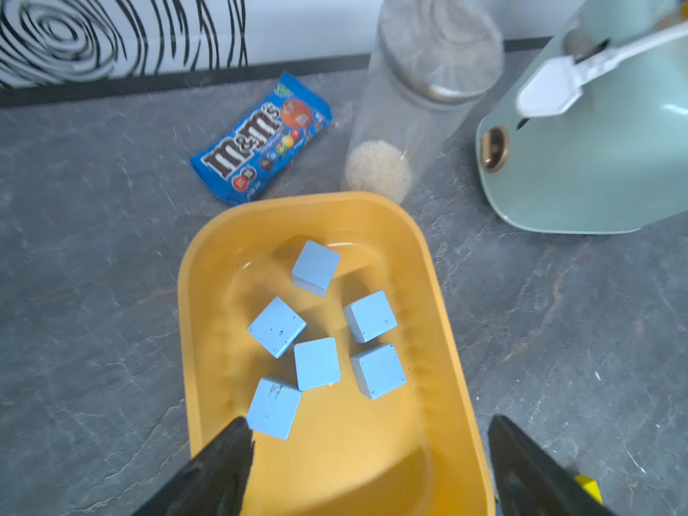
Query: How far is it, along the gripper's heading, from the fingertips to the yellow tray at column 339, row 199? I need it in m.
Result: 0.140 meters
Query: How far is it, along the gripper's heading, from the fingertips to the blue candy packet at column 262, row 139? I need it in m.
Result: 0.220 meters
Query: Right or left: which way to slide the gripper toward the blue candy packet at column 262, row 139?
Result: Left
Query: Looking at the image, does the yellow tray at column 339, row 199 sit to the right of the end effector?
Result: No
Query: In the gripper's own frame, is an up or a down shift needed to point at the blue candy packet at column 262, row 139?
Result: Up
